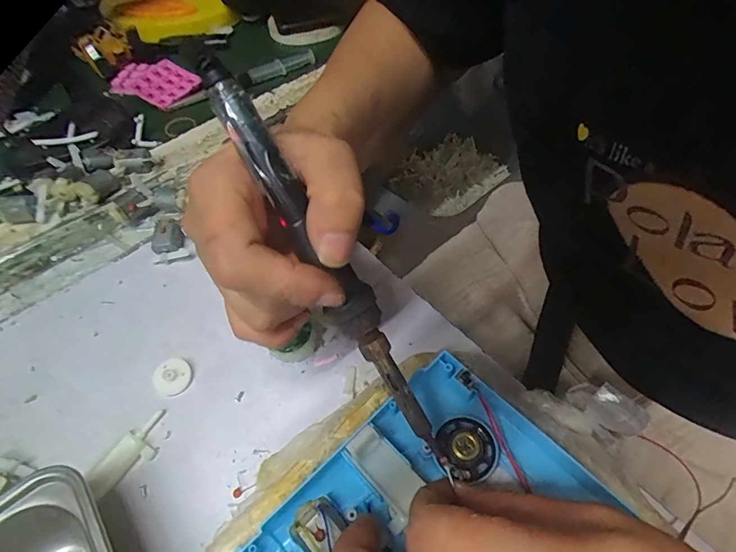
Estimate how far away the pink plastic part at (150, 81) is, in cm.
46.4
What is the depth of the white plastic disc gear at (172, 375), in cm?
27.6
